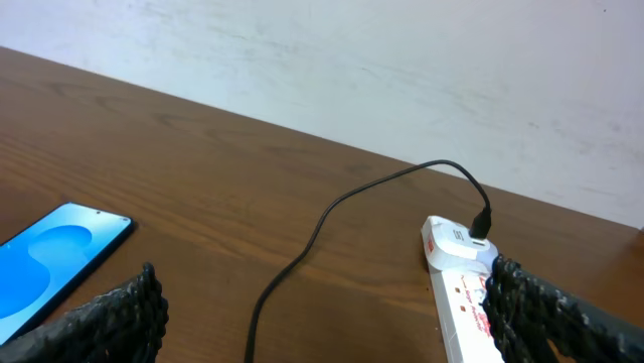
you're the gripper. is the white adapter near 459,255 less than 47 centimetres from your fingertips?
Yep
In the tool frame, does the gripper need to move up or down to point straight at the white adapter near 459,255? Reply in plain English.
For pointing at the white adapter near 459,255, the required vertical shift in the end effector's frame is down.
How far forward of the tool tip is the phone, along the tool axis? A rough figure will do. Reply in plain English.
Depth-wise, along the approach, the phone lies in front of the fingers by 15 centimetres.
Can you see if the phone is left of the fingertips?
Yep
